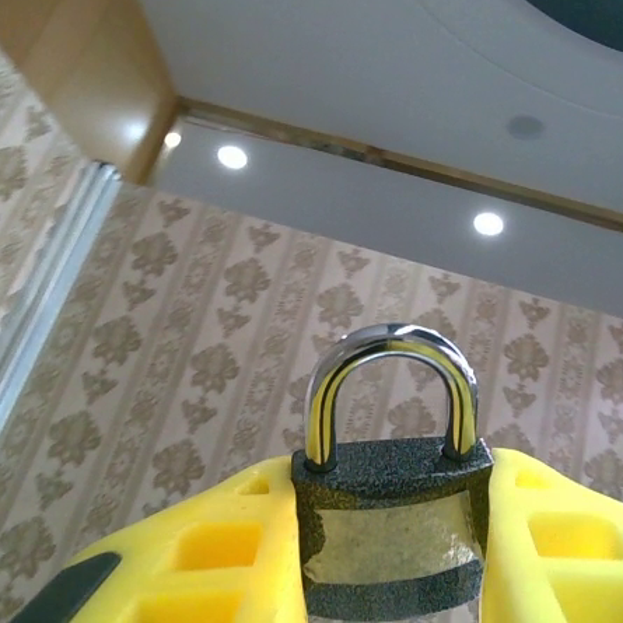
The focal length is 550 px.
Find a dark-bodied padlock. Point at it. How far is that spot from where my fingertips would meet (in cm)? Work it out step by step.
Where the fingertips would meet: at (396, 487), depth ≈ 9.4 cm
Dark-bodied padlock: at (395, 510), depth ≈ 8.1 cm
Ahead = object depth - fingertip depth = 8.1 - 9.4 = -1.3 cm
Right of the fingertips ≈ 0.0 cm
Down from the fingertips ≈ -0.1 cm
Total distance = √(ahead² + right² + down²) = √((-1.3)² + 0.0² + (-0.1)²) = 1.3 cm
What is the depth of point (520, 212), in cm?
252.9
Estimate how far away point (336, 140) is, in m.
2.487
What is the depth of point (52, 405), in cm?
71.8
